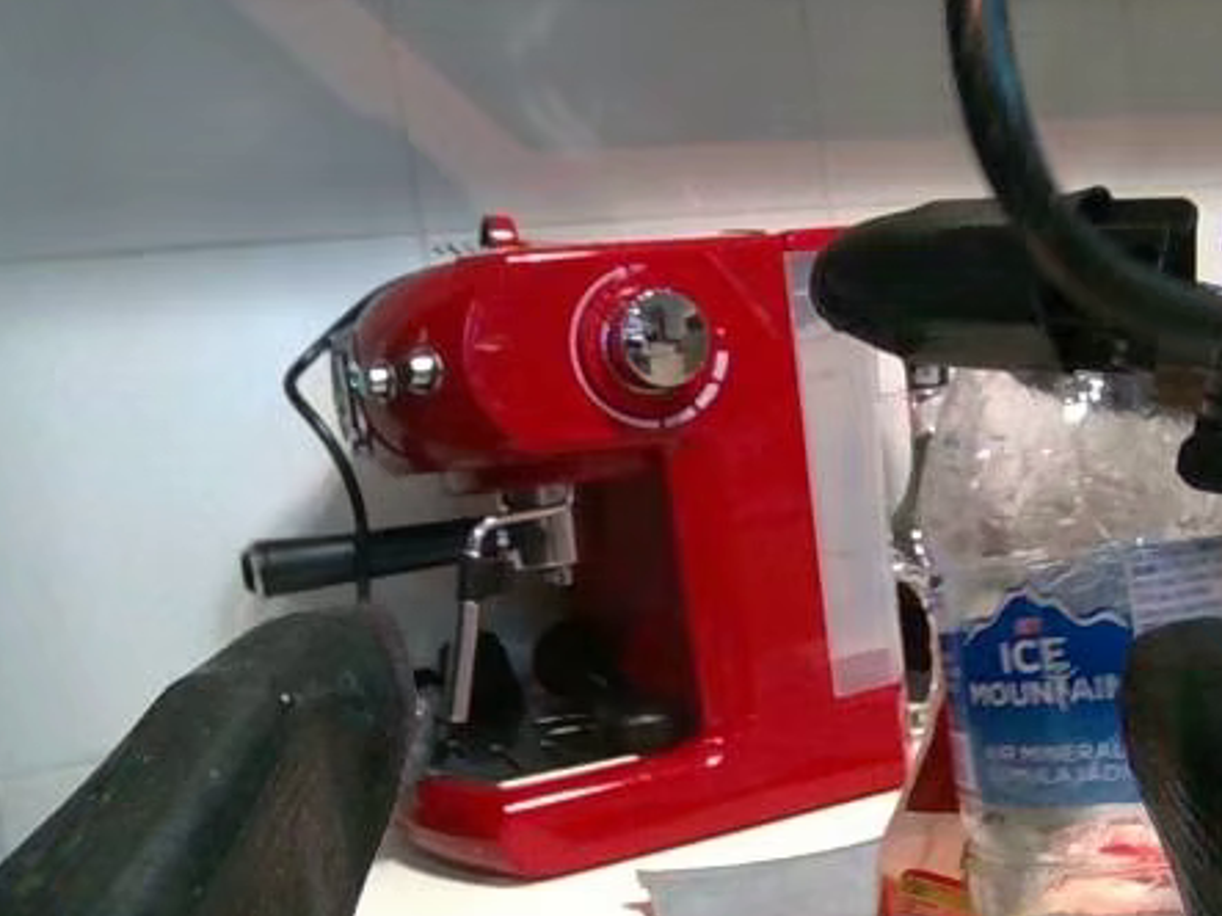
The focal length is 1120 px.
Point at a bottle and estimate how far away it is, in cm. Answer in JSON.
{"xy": [1074, 544], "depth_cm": 20.1}
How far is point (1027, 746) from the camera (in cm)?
20.7
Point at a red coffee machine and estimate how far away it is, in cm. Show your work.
Pixel: (657, 406)
Edges: (583, 246), (681, 839)
Size in the image = √((681 - 583)² + (839 - 246)²) = 601 px
Actual size ≈ 26.7 cm
Distance from the camera = focal length × actual size / size in the image = 1120 × 26.7 / 601 = 49.8 cm
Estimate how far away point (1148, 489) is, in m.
0.196
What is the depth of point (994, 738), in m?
0.211
